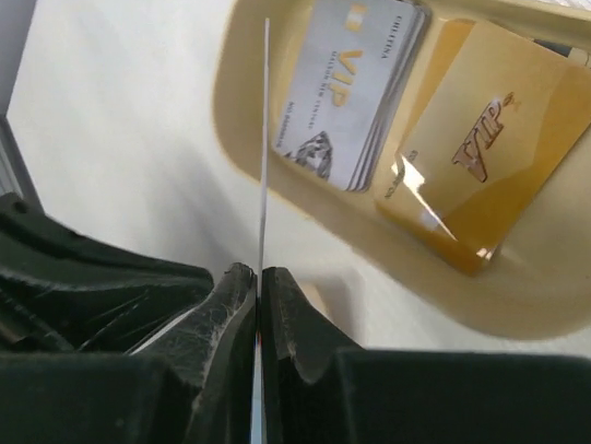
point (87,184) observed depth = 42.6 cm
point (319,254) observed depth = 25.5 cm
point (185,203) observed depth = 33.0 cm
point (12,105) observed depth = 53.0 cm
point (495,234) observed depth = 18.3 cm
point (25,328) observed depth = 22.9 cm
